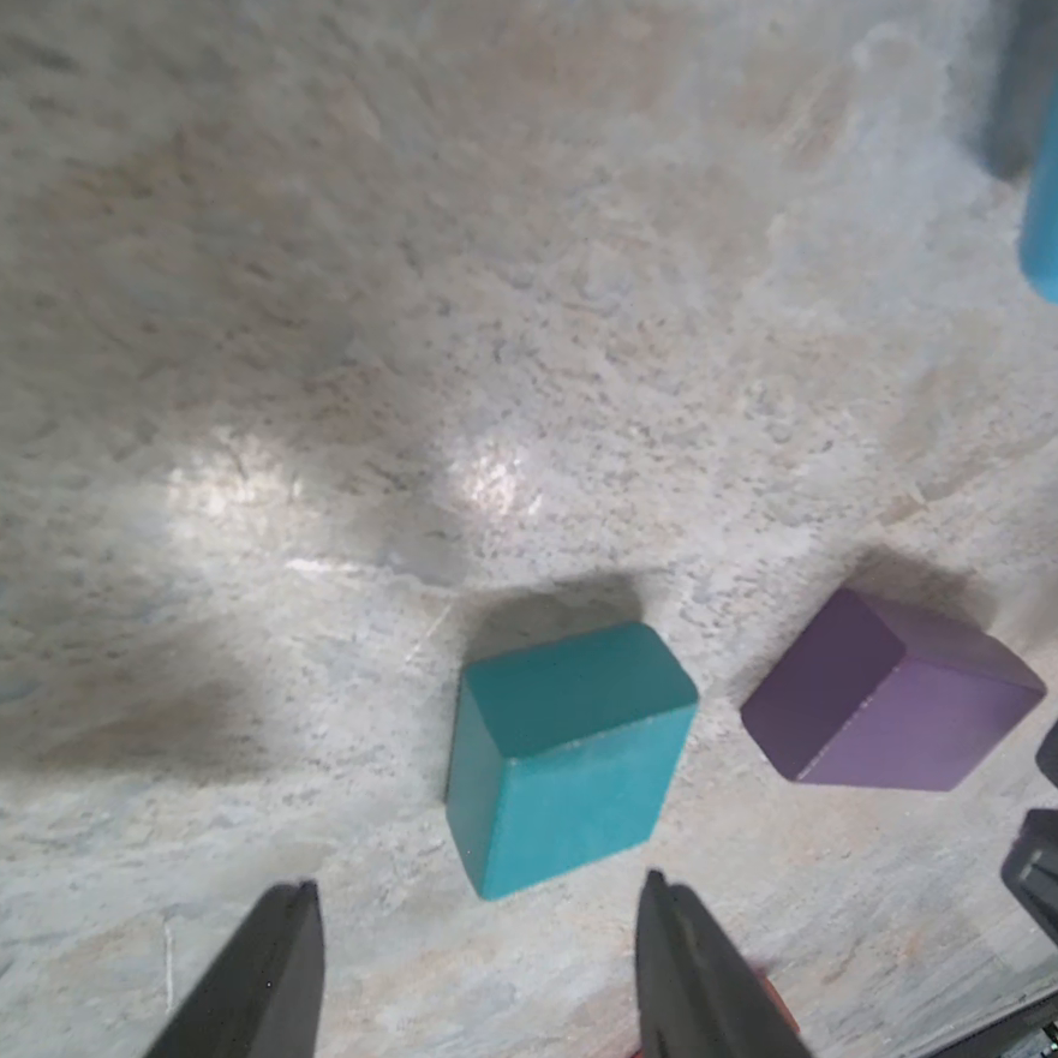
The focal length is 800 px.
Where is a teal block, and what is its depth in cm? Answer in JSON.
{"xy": [574, 713], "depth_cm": 10.2}
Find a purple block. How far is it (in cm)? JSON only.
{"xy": [895, 694], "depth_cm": 12.9}
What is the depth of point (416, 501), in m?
0.09
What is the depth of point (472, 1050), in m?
0.18
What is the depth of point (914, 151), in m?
0.09
